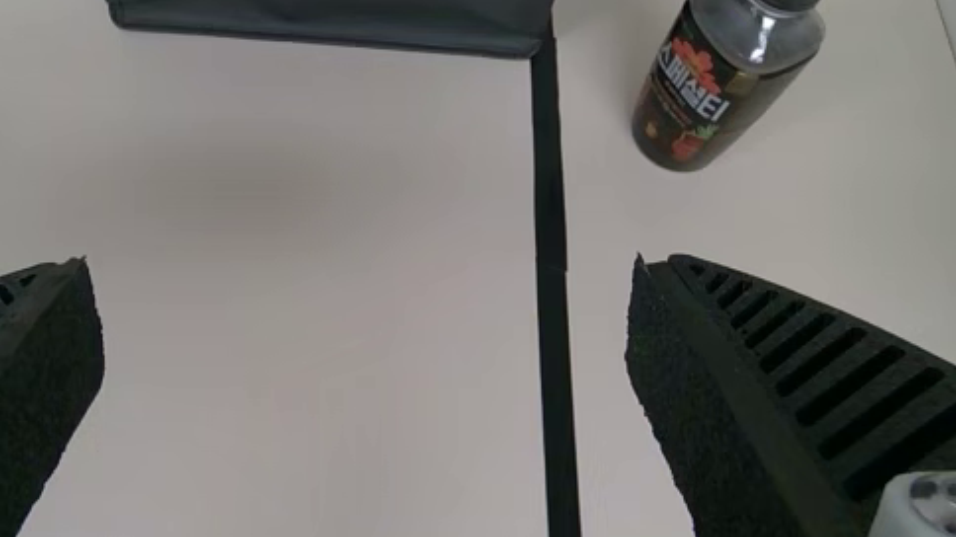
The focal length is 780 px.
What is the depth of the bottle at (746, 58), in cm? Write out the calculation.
True size ≈ 7.0 cm
Endpoints: (685, 3), (782, 90)
Size in the image = √((782 - 685)² + (90 - 3)²) = 130 px
Depth = focal length × true size / size in the image = 780 × 7.0 / 130 = 42.0 cm
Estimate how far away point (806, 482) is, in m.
0.070
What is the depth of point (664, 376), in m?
0.100
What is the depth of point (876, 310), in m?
0.475
